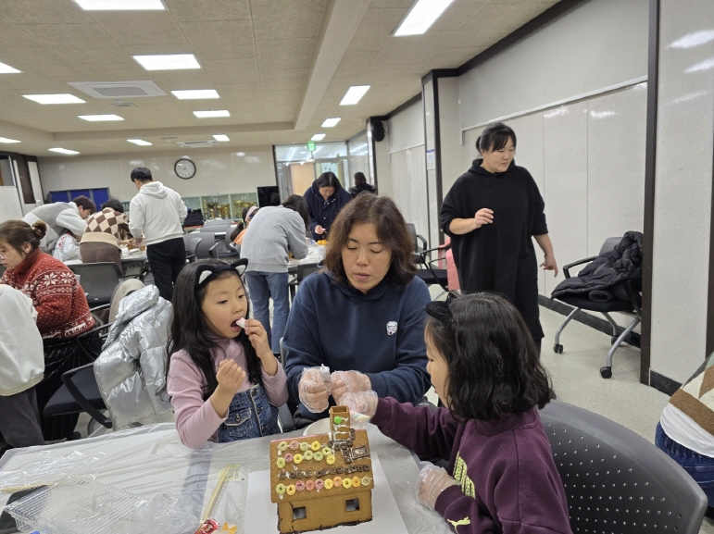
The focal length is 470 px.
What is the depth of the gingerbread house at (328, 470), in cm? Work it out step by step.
Edges: (332, 406), (331, 528)
Real size ≈ 21.7 cm
Size in pixels = √((332 − 331)² + (528 − 406)²) = 122 px
Depth = focal length × real size / size in pixels = 470 × 21.7 / 122 = 83.6 cm
